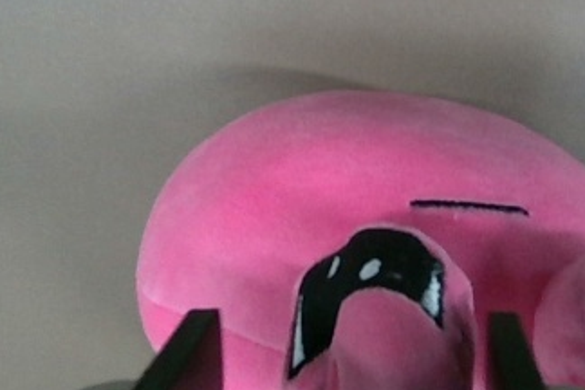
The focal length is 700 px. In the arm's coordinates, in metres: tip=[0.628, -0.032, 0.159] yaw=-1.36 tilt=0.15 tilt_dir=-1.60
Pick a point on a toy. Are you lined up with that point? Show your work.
Toy: pixel (284, 237)
Going straight down, the gripper lands at: (351, 369)
Error right in the image ≈ -0.015 m
Error up in the image ≈ 0.020 m
Image right, in the arm's axes = (cos(yaw), sin(yaw)) = (cos(-1.36), sin(-1.36)) = (0.209, -0.978)
Image up, in the arm's axes = (-sin(yaw), cos(yaw)) = (0.978, 0.209)
Move = error right × image right + error up × image up = -0.015 × (0.209, -0.978) + 0.020 × (0.978, 0.209) = (0.016, 0.019) m
Goal = tip + move = (0.628, -0.032) + (0.016, 0.019) = (0.644, -0.013) m
Distance to move = √(0.016² + 0.019²) = 0.025 m
Lined up (within 0.02 m)? 0.025 ≥ 0.02, so no
